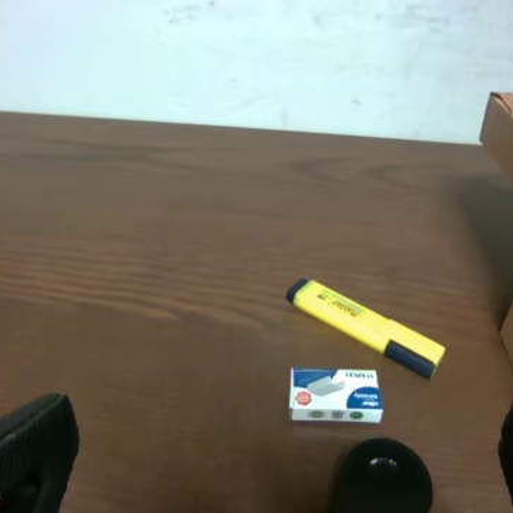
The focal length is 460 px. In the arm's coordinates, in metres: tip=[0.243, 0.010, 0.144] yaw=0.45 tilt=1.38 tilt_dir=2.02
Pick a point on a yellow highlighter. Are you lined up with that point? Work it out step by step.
Yellow highlighter: at (365, 319)
Going straight down, the gripper lands: below the picture
Gap right in the picture ≈ 0.061 m
Gap up in the picture ≈ 0.174 m
Picture right, in the arm's axes = (cos(yaw), sin(yaw)) = (cos(0.45), sin(0.45)) = (0.900, 0.435)
Picture up, in the arm's axes = (-sin(yaw), cos(yaw)) = (-0.435, 0.900)
Move = gap right × picture right + gap up × picture up = 0.061 × (0.900, 0.435) + 0.174 × (-0.435, 0.900) = (-0.021, 0.183) m
Goal = tip + move = (0.243, 0.010) + (-0.021, 0.183) = (0.222, 0.193) m
Distance to move = √((-0.021)² + 0.183²) = 0.184 m
Lined up (within 0.02 m)? 0.184 ≥ 0.02, so no
